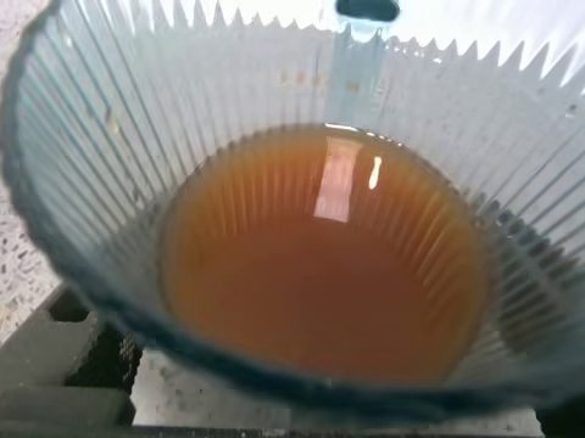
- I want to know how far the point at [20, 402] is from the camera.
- Around 6.2 centimeters
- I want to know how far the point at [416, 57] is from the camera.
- Around 15.3 centimeters
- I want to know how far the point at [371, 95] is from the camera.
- Around 16.3 centimeters
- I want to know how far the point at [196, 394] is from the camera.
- Around 12.4 centimeters
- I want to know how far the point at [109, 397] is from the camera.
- Around 6.4 centimeters
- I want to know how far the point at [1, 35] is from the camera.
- Around 22.3 centimeters
